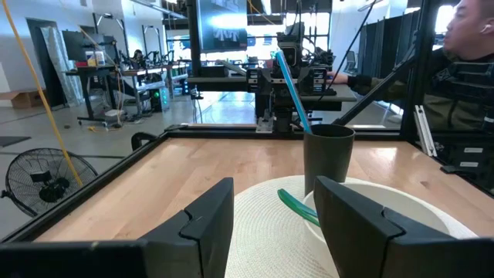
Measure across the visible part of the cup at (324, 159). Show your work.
True size ≈ 6.7 cm
Edge pixels: (304, 159), (350, 159)
Size in the image = 350 − 304 = 46 px
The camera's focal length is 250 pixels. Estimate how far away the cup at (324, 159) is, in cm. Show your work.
Depth = focal length × true size / size in the image = 250 × 6.7 / 46 = 36.4 cm
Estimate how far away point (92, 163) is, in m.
2.721
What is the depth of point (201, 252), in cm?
6.0
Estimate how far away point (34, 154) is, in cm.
146.0
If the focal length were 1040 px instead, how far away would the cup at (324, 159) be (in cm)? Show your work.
Depth = focal length × true size / size in the image = 1040 × 6.7 / 46 = 151.5 cm
